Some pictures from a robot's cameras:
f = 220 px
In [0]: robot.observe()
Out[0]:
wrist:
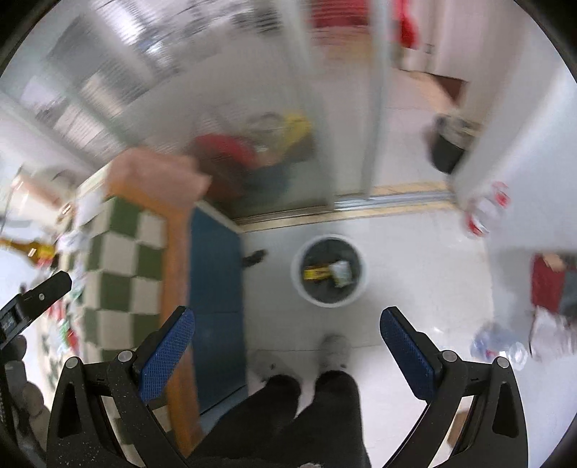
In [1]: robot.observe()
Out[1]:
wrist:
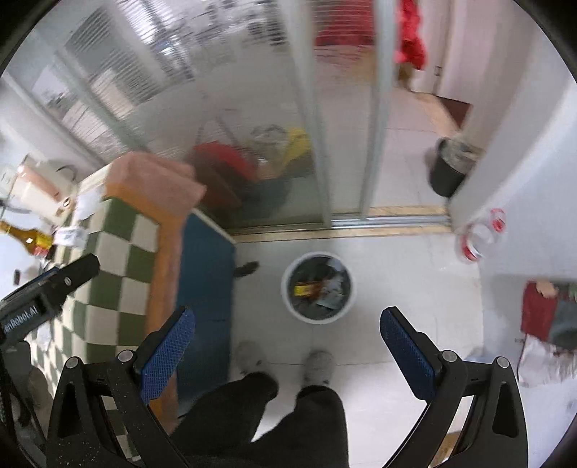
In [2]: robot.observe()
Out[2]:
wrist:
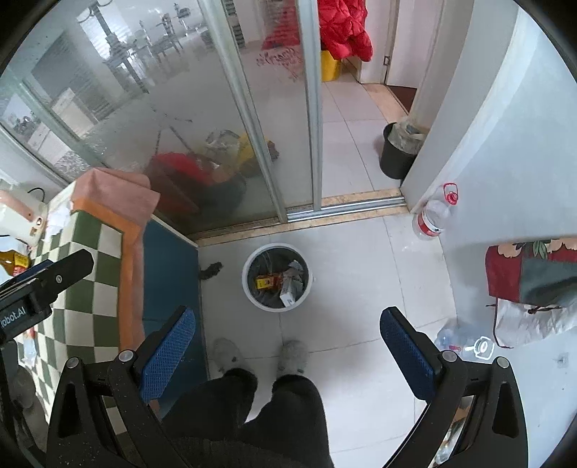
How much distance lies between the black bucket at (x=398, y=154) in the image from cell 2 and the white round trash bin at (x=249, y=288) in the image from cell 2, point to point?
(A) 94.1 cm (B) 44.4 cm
A

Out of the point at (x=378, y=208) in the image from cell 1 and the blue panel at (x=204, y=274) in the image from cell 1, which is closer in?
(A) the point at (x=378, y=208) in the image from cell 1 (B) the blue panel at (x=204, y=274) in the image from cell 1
B

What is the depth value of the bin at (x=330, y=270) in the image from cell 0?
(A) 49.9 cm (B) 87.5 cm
B

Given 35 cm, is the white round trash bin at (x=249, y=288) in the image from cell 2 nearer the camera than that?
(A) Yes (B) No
B

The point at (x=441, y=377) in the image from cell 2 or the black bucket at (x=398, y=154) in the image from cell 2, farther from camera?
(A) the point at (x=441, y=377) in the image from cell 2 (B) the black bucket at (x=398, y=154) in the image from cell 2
B

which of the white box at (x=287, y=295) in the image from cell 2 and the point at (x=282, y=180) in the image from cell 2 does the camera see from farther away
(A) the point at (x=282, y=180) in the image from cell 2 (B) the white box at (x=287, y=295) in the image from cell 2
A

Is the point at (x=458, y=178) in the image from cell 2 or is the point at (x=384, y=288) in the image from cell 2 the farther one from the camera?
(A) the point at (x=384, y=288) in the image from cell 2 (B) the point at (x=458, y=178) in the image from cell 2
A

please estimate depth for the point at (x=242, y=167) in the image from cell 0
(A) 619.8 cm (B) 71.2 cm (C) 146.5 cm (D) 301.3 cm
B

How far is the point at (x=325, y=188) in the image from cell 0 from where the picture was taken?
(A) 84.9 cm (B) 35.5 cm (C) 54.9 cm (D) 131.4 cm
A

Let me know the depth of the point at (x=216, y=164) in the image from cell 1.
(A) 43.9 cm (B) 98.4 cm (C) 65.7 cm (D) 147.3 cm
C

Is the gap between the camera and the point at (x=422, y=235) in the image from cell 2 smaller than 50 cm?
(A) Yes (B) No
B

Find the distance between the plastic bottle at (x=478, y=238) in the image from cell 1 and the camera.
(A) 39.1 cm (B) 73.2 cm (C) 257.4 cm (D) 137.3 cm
B

